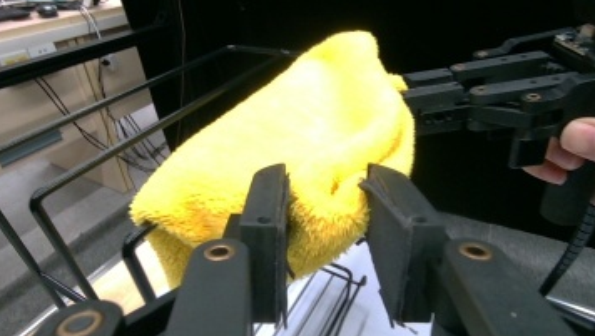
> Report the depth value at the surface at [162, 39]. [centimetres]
121.7
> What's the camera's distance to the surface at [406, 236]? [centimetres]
7.4
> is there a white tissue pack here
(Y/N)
N
